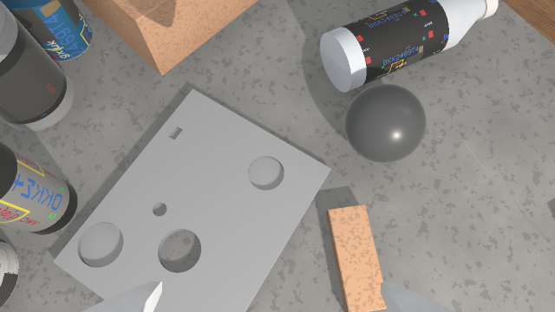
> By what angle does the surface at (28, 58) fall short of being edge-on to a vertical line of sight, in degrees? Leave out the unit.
0
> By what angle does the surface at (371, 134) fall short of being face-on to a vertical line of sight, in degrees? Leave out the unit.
52
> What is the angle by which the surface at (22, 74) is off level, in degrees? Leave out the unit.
90
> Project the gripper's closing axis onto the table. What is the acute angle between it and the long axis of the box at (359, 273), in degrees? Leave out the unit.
81
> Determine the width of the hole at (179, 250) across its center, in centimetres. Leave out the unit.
3.5
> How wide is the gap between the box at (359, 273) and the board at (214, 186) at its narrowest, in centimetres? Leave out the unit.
1.5
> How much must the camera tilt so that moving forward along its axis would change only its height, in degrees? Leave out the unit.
21
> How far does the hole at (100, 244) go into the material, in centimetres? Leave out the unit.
0.6
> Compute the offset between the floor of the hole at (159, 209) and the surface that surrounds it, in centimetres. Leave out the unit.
0.6
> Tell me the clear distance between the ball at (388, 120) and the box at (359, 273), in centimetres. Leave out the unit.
3.6
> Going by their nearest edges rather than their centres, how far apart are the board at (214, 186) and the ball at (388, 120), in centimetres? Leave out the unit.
2.5
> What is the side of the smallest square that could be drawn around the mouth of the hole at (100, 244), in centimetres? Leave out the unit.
3.6
